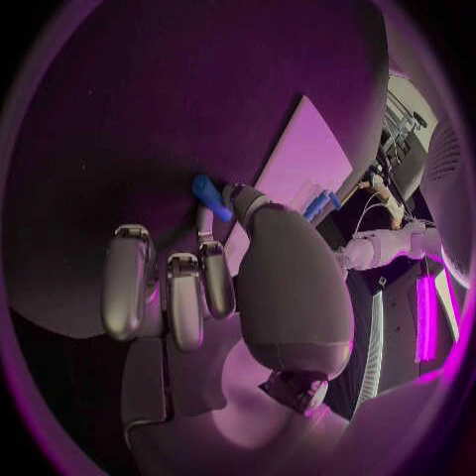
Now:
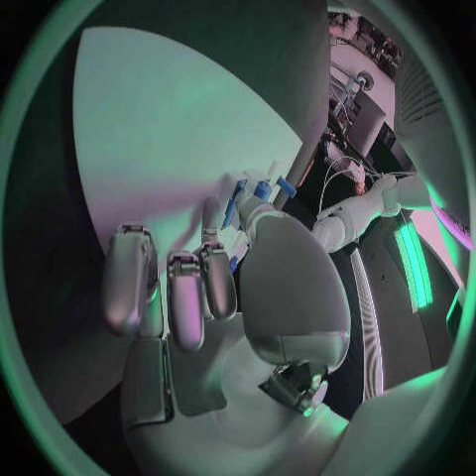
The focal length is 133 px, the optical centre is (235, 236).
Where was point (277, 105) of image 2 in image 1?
[344, 143]
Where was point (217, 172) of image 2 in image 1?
[307, 174]
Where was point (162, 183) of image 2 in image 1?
[289, 170]
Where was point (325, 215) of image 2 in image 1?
[359, 237]
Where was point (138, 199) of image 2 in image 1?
[280, 173]
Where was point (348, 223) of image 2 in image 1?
[377, 250]
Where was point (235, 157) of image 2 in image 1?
[316, 169]
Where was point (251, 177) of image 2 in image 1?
[320, 184]
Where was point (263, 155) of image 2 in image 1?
[328, 172]
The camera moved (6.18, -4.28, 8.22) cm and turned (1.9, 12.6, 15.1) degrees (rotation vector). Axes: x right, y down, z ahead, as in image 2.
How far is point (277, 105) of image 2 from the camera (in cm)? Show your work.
Same point in image 1: (344, 143)
Lens distortion: too large to triangulate
Depth by eye ≈ 12.1 cm
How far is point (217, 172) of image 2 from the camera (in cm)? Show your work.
Same point in image 1: (307, 174)
Lens distortion: too large to triangulate
Depth by eye ≈ 11.4 cm
